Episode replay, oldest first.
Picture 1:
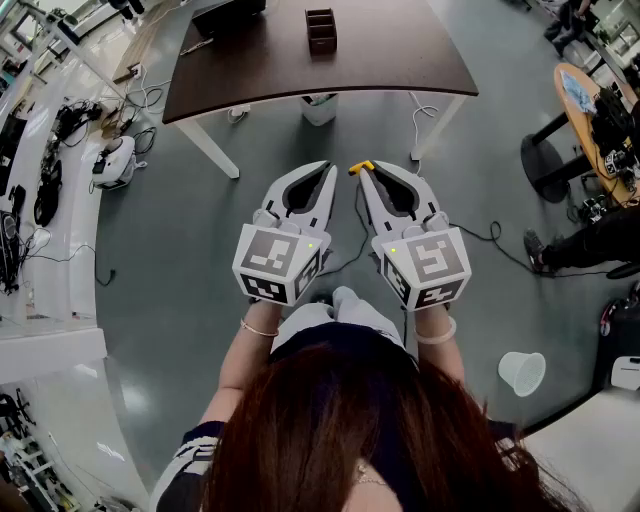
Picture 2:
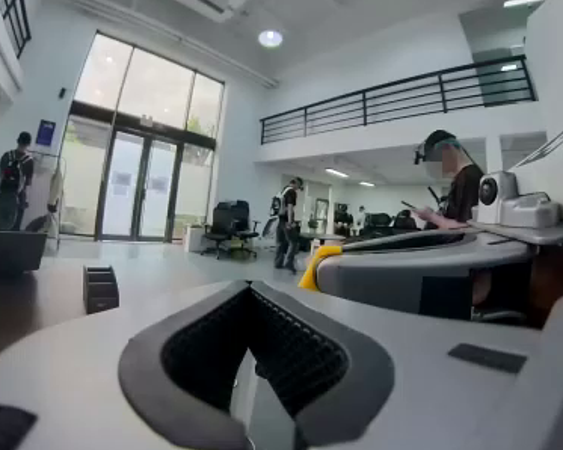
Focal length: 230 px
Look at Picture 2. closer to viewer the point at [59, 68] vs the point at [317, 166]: the point at [59, 68]
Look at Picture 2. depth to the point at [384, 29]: 3.9 m
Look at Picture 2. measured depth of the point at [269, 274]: 4.2 m
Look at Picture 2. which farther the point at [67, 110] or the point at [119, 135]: the point at [119, 135]
